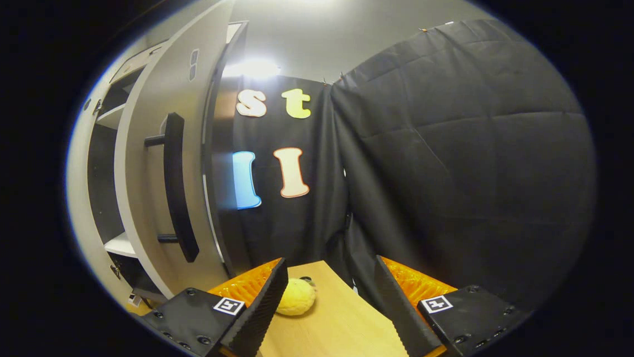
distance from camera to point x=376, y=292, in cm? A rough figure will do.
About 77 cm.
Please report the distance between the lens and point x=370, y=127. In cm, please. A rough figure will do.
About 84 cm.
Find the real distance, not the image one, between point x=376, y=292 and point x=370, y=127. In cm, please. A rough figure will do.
About 105 cm.
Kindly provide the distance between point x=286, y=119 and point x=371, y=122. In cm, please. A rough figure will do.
About 50 cm.
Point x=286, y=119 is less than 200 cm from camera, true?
Yes.
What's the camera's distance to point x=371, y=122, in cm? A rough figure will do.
About 83 cm.
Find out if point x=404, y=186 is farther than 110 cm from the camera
No.
